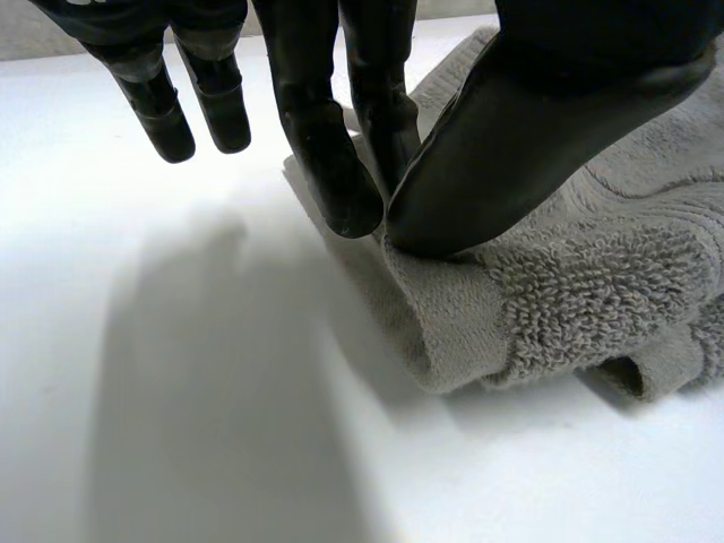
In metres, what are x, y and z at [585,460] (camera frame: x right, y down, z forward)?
(0.111, 0.093, 0.221)

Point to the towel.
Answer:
(588, 284)

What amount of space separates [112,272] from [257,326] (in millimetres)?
105

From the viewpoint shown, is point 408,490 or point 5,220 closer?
point 408,490

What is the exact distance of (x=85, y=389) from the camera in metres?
0.230

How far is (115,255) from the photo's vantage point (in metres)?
0.294

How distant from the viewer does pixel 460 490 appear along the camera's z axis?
0.682 ft

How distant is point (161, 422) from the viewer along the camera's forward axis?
22.1cm

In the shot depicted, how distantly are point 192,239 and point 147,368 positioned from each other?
0.100 metres

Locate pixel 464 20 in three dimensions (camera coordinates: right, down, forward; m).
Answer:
(0.160, -0.401, 0.695)

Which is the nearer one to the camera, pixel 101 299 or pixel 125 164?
pixel 101 299

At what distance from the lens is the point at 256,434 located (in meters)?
0.220

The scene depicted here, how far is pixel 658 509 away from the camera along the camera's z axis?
206mm

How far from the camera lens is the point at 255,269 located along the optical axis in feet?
0.964

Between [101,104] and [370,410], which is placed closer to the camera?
[370,410]

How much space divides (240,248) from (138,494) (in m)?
0.160

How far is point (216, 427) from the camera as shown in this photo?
221 millimetres

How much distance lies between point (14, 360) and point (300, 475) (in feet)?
0.554
